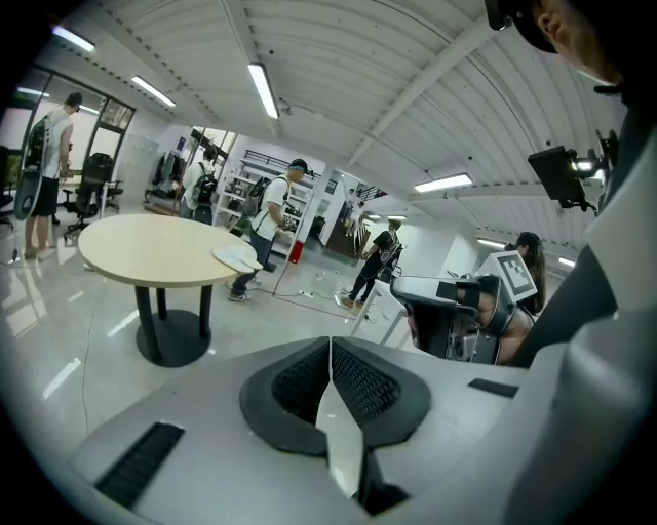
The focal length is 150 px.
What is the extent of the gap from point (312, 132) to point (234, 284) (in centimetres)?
367.0

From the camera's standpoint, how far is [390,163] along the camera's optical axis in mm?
3111

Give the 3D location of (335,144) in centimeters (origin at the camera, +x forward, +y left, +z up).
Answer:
(321.4, -13.4, 291.7)

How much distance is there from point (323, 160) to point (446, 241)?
14.047ft

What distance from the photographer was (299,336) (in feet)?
4.949

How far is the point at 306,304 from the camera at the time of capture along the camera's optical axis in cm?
216.8

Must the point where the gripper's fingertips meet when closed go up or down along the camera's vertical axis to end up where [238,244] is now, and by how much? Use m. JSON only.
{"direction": "up", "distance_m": 0.187}

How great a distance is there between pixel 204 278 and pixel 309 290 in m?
2.176

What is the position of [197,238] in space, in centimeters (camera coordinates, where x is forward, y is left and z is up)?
(77.4, 80.3, 15.7)

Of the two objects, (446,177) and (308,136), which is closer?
(446,177)

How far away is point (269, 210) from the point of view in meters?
1.497

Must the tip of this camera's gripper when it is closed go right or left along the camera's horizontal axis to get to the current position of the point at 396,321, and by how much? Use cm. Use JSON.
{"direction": "right", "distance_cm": 51.7}

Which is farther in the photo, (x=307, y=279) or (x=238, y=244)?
(x=307, y=279)

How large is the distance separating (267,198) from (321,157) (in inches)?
124.43

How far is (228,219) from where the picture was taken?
379.7cm

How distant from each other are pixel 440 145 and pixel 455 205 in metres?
2.243

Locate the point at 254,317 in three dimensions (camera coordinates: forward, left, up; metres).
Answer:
(1.480, 0.785, -0.556)

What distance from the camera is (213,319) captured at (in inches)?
46.98

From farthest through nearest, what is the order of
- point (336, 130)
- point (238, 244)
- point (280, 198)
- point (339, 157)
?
point (339, 157) → point (336, 130) → point (280, 198) → point (238, 244)

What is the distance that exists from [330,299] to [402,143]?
3.109 metres

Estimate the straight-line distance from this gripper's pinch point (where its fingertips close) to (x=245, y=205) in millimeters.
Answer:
1832

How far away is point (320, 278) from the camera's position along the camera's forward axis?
3434mm

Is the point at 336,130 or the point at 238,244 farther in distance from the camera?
the point at 336,130

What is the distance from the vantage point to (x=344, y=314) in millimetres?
2325

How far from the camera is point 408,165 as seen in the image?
2865mm

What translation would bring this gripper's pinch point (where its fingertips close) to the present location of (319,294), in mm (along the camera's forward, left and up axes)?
(2506, 176, -472)

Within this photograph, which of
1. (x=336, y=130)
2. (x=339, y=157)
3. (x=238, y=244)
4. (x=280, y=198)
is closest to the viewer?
(x=238, y=244)
